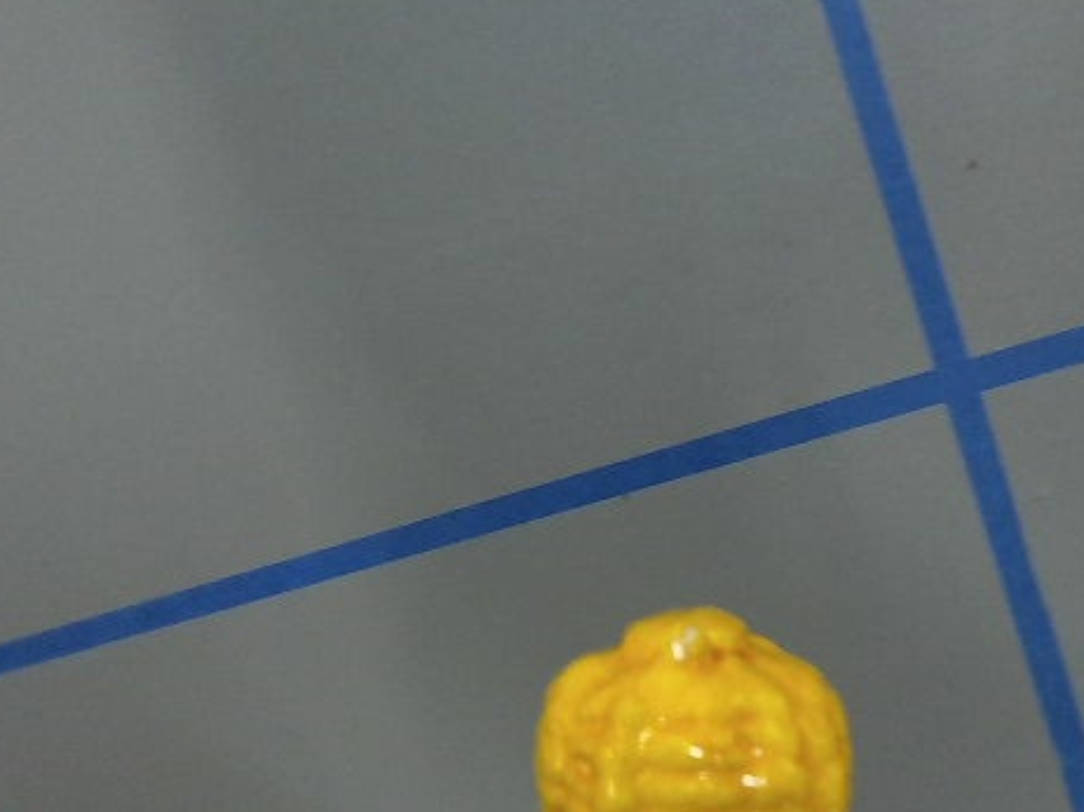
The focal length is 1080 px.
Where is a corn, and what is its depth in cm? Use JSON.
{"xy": [690, 742], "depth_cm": 13.3}
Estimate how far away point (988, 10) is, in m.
0.298
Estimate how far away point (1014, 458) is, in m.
0.306
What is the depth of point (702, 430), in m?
0.323
